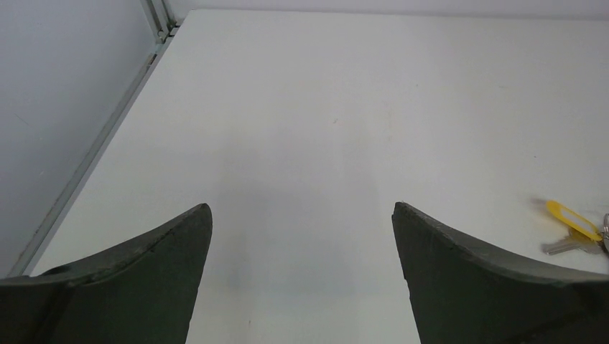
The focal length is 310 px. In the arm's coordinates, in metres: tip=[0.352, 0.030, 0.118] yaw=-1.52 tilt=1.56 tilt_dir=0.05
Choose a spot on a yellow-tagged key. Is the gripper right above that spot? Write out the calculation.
Yellow-tagged key: at (572, 221)
Going straight down, the gripper lands at: (306, 286)
Gap right in the picture ≈ 0.231 m
Gap up in the picture ≈ 0.052 m
Picture right, in the arm's axes = (cos(yaw), sin(yaw)) = (cos(-1.52), sin(-1.52)) = (0.051, -0.999)
Picture up, in the arm's axes = (-sin(yaw), cos(yaw)) = (0.999, 0.051)
Move = gap right × picture right + gap up × picture up = 0.231 × (0.051, -0.999) + 0.052 × (0.999, 0.051) = (0.064, -0.228) m
New position = tip + move = (0.352, 0.030) + (0.064, -0.228) = (0.416, -0.198) m
Distance to move = √(0.064² + (-0.228)²) = 0.237 m
Lined up (within 0.02 m)? 0.237 ≥ 0.02, so no
